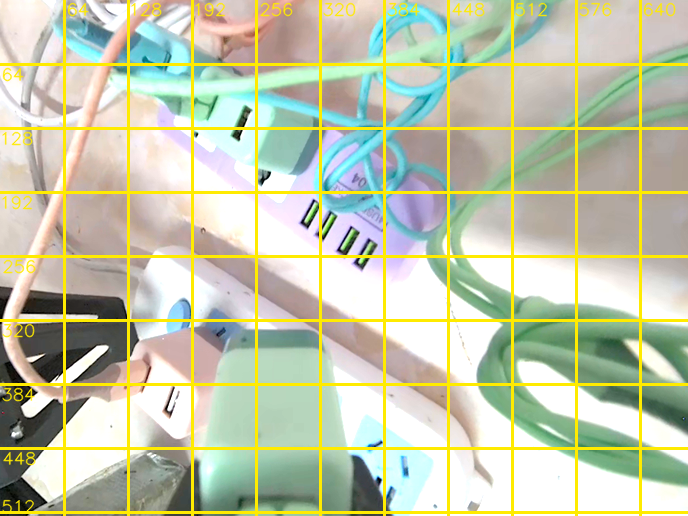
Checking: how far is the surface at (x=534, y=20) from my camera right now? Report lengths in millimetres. The camera sees the surface at (x=534, y=20) at a depth of 194 mm.
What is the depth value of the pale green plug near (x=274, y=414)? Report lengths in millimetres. From where the picture was taken, the pale green plug near (x=274, y=414) is about 80 mm away.
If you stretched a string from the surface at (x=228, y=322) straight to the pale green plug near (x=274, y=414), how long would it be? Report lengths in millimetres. The distance of the surface at (x=228, y=322) from the pale green plug near (x=274, y=414) is about 151 mm.
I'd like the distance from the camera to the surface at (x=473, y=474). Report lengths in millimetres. The surface at (x=473, y=474) sits 200 mm from the camera.
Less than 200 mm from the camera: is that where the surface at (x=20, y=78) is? No
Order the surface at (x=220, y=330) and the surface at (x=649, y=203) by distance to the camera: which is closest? For the surface at (x=220, y=330) versus the surface at (x=649, y=203), closer to the camera is the surface at (x=649, y=203).
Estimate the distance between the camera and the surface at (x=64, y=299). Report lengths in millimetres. The depth of the surface at (x=64, y=299) is 228 mm.
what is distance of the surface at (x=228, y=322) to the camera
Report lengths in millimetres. Measured from the camera, the surface at (x=228, y=322) is 223 mm away.
